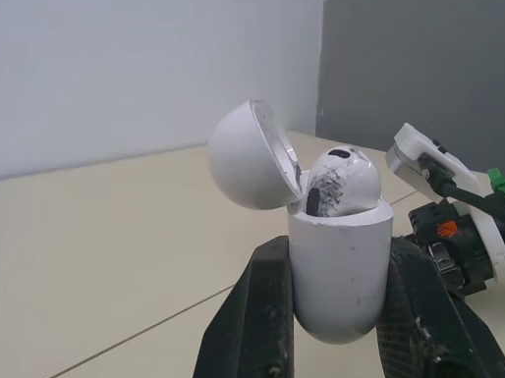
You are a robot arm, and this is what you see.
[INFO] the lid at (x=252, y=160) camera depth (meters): 0.07
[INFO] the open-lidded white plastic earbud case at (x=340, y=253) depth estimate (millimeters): 69
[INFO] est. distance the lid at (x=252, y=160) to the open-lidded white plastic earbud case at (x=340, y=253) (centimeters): 2
